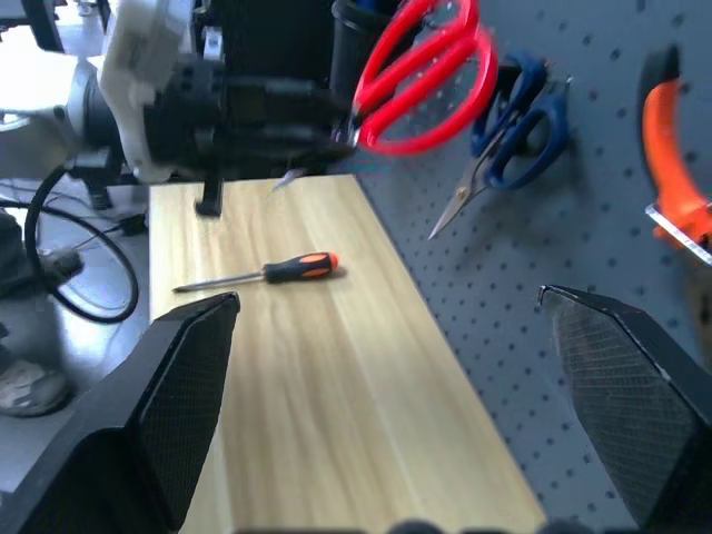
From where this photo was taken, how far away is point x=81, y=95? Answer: Point x=81, y=95 has a depth from the camera of 22.6 cm.
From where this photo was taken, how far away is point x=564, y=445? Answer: Point x=564, y=445 has a depth from the camera of 32.1 cm.
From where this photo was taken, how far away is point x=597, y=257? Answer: Point x=597, y=257 has a depth from the camera of 26.7 cm.
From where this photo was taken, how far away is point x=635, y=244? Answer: Point x=635, y=244 has a depth from the camera of 24.3 cm.
